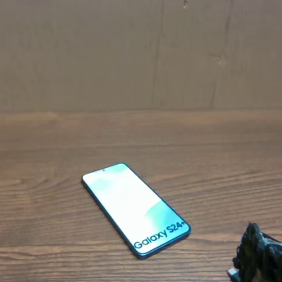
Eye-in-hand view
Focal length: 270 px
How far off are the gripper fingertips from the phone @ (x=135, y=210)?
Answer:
Distance is 9.5 in.
